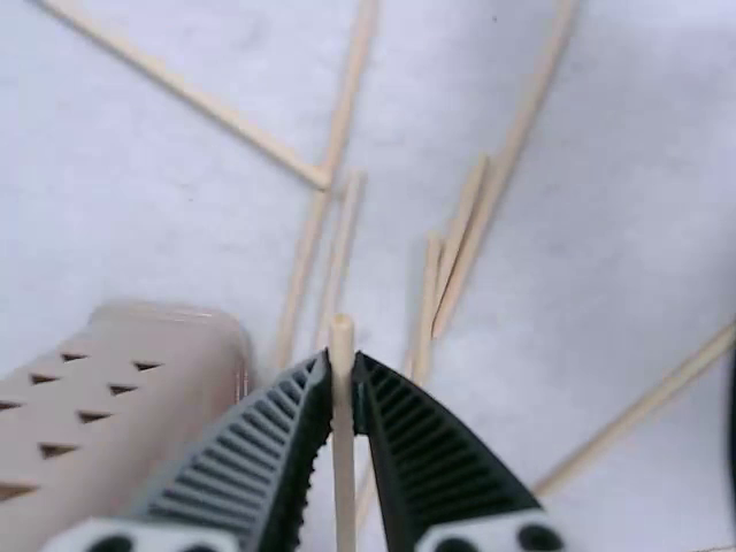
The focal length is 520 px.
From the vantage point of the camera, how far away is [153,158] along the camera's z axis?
0.201 m

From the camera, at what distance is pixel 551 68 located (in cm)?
17.8

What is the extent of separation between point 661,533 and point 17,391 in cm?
26.9

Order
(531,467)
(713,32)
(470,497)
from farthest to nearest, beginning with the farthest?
1. (531,467)
2. (713,32)
3. (470,497)

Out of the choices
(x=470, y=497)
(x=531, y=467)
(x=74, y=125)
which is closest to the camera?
(x=470, y=497)

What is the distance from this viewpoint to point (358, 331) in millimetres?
220

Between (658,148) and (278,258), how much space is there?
0.147 m

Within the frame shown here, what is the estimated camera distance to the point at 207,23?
0.595 ft

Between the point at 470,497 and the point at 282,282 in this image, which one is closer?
the point at 470,497

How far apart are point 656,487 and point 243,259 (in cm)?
20.7

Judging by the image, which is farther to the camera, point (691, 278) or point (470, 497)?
point (691, 278)

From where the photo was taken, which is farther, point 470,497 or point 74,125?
point 74,125

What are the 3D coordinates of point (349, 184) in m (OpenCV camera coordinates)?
(-0.007, -0.035, 0.198)

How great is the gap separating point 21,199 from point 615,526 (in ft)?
0.971

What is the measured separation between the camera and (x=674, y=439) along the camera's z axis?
0.224 meters

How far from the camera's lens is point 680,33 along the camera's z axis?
0.172 m

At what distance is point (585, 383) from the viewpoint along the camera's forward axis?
0.718ft

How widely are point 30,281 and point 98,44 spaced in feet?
0.347

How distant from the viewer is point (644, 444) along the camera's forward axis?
0.740 ft

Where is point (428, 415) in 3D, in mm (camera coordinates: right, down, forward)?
(12, 28, 105)

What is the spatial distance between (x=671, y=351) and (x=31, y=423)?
0.741 feet

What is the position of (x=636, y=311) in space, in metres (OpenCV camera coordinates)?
(0.106, 0.014, 0.206)

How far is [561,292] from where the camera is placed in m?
0.206
